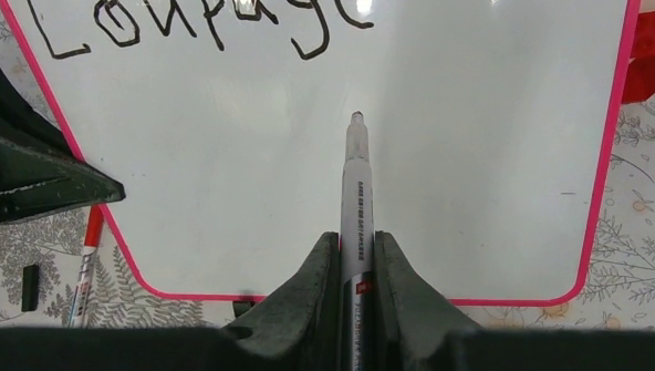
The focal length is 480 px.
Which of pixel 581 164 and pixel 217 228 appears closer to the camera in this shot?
pixel 581 164

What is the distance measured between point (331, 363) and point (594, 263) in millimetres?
345

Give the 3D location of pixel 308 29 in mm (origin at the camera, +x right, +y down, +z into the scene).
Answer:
(-10, -86, 264)

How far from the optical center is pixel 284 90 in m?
0.287

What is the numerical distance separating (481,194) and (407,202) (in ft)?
0.159

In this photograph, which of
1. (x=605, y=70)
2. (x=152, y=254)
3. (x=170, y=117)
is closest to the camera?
(x=605, y=70)

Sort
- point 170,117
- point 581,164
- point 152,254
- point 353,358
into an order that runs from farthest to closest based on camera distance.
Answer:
1. point 152,254
2. point 170,117
3. point 581,164
4. point 353,358

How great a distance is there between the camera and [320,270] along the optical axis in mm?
108

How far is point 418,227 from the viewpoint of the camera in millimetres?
327

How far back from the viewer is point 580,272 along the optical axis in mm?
325

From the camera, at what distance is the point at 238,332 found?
0.071 meters

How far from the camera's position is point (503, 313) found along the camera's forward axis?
0.375 metres

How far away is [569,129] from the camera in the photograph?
272 mm

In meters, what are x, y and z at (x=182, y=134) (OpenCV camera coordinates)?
(-0.094, -0.033, 0.317)

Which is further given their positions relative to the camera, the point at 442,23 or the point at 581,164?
the point at 581,164

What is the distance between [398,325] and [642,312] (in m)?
0.369

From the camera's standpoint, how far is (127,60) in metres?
0.293

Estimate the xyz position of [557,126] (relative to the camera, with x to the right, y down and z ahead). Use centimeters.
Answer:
(13.5, -3.4, 27.2)

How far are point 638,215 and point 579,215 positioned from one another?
0.112m

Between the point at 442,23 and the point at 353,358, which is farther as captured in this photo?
the point at 442,23

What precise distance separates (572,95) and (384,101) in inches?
4.20

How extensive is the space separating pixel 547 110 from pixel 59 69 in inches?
11.64

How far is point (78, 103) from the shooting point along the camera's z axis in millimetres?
317
